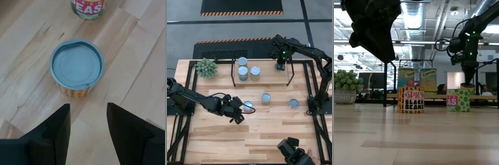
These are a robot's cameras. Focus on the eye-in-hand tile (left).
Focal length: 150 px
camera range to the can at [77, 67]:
7 inches
